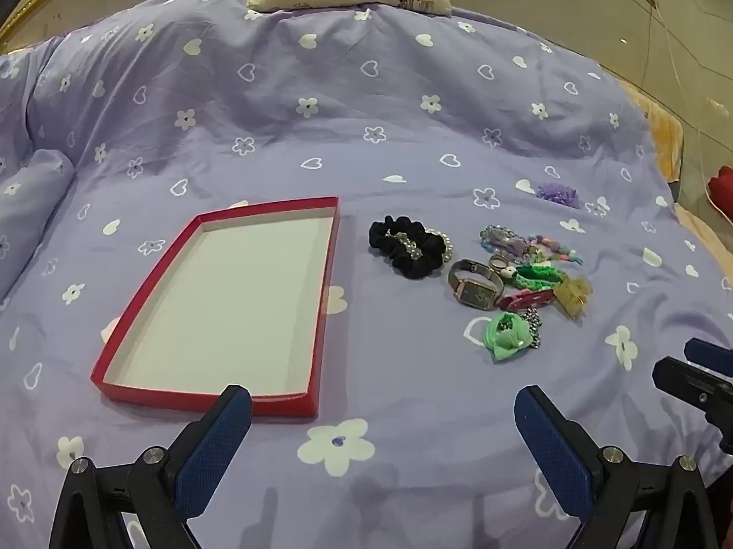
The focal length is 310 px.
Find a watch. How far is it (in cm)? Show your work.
Pixel: (475, 293)
Edges: (448, 275), (501, 294)
Span in pixels = √((501 - 448)² + (294 - 275)²) = 56 px
True span ≈ 5.4 cm
Depth = focal length × true span / span in pixels = 310 × 5.4 / 56 = 29.9 cm
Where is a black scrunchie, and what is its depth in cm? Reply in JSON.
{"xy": [413, 268], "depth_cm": 30.5}
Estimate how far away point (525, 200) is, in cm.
43.0
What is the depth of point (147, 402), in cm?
18.3
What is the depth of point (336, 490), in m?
0.139
